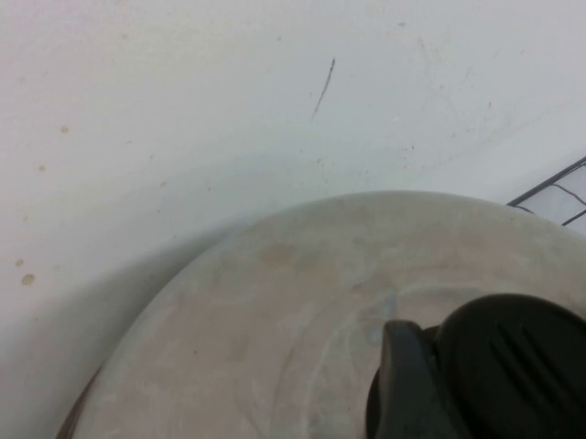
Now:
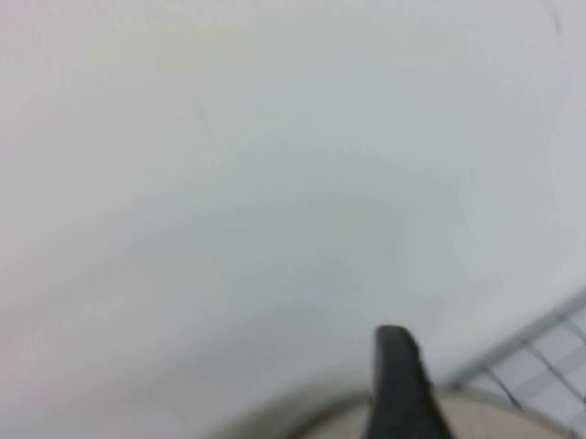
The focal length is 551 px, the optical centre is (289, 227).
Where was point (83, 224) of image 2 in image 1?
out of view
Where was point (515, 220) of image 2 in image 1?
[485, 51]
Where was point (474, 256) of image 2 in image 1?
[437, 94]
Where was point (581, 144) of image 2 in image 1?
out of view
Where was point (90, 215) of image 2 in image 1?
out of view
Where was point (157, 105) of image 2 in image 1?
out of view
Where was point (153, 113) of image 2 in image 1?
out of view
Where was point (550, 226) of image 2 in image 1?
[520, 72]
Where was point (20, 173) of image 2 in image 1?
out of view
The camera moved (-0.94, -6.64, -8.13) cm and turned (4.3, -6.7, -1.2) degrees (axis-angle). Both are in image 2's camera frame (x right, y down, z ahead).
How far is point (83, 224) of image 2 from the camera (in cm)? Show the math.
Same point in image 1: out of view, so can't triangulate
Depth ≈ 20.2 cm
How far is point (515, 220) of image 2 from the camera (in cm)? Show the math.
Same point in image 1: (485, 51)
Lens distortion: small
With the camera's turn undone = (485, 51) rotated by (-4.3, 6.7, 1.2) degrees = (559, 93)
Shift in y = 93 - 220 = -127 px
Pixels from centre = 93 - 227 = -134 px
Depth = (focal length · move down - pixels from centre · move ahead) / shift = (551 · (-6.64) - (-134) · (-8.13)) / (-127) = (-3658.64 - 1089.42) / (-127) = -4748.06 / (-127) = 37.4 cm
